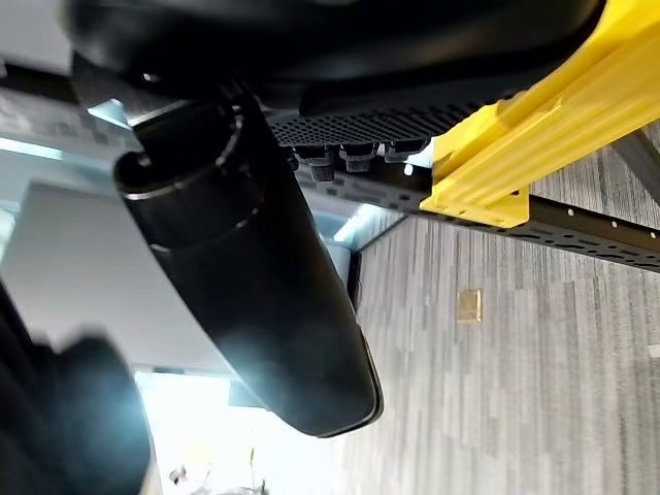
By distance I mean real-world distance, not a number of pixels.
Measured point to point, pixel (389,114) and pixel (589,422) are 86cm apart.
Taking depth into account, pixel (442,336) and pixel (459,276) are 23cm apart.
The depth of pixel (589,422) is 63cm.
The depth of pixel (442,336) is 113cm.
